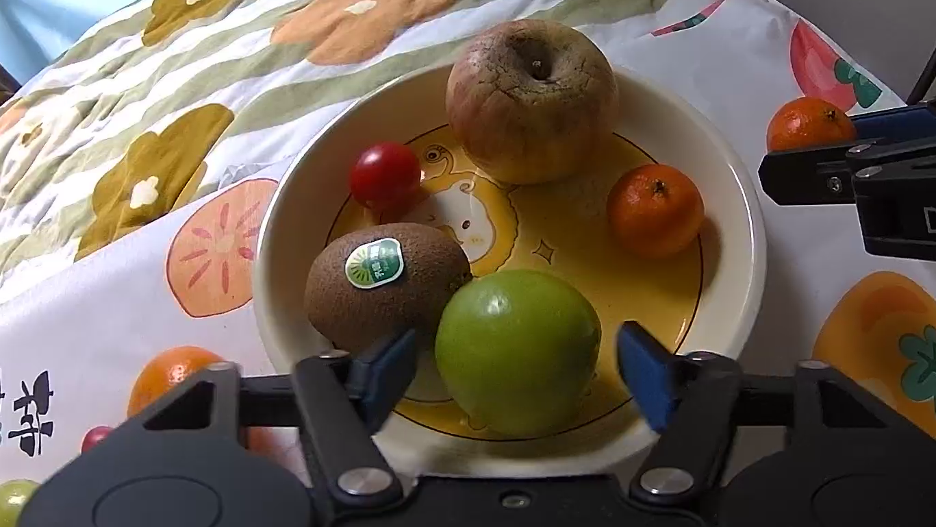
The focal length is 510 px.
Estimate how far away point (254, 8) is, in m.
0.761
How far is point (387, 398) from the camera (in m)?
0.110
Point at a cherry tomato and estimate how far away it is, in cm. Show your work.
Pixel: (385, 175)
Endpoints: (351, 193), (417, 159)
Span in the image = sqrt((417 - 351)^2 + (193 - 159)^2) = 74 px
Actual span ≈ 3.3 cm
Depth = focal length * actual span / span in the image = 510 * 3.3 / 74 = 22.7 cm
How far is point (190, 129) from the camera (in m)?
0.576
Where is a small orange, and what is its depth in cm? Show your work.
Pixel: (655, 209)
Endpoints: (633, 168), (676, 253)
Span in the image = sqrt((676 - 633)^2 + (253 - 168)^2) = 95 px
Actual span ≈ 3.7 cm
Depth = focal length * actual span / span in the image = 510 * 3.7 / 95 = 19.9 cm
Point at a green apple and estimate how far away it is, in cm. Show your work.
Pixel: (518, 336)
Endpoints: (442, 316), (588, 381)
Span in the image = sqrt((588 - 442)^2 + (381 - 316)^2) = 160 px
Actual span ≈ 4.3 cm
Depth = focal length * actual span / span in the image = 510 * 4.3 / 160 = 13.7 cm
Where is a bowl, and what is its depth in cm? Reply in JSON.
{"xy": [697, 299], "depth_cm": 18.9}
